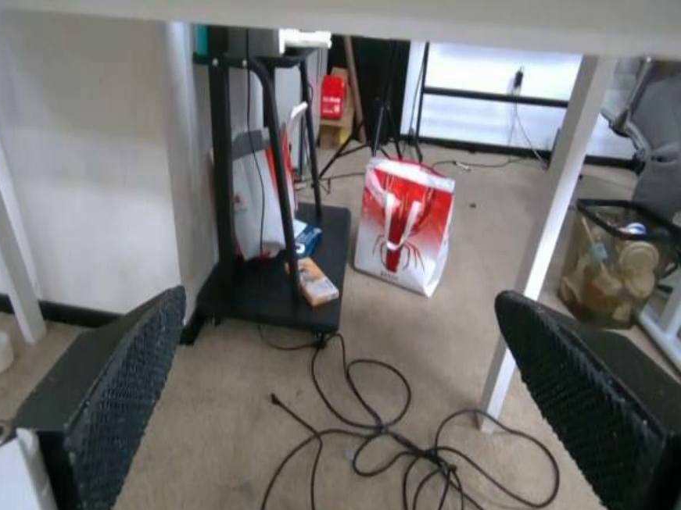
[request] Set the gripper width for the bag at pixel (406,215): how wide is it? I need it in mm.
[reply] roughly 293mm
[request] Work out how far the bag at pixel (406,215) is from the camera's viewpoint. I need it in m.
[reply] roughly 1.254m
